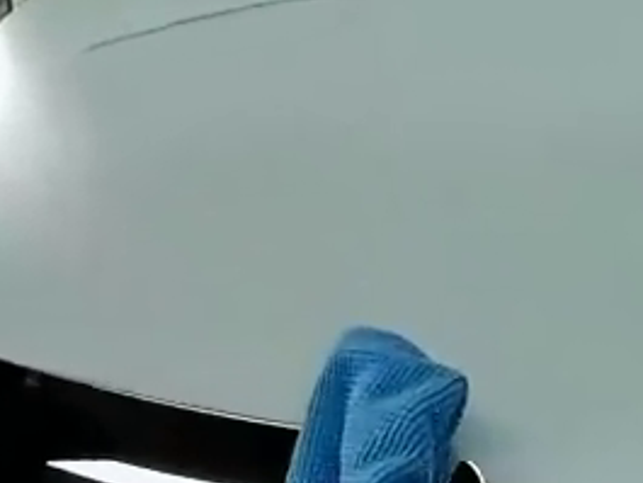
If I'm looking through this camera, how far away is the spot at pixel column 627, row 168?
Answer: Around 190 millimeters.
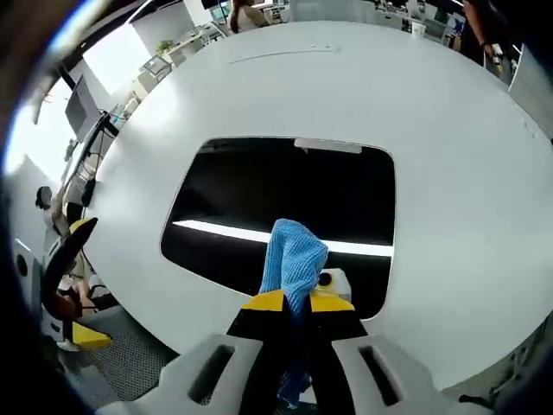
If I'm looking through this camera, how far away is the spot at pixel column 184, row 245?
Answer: Around 164 millimeters.
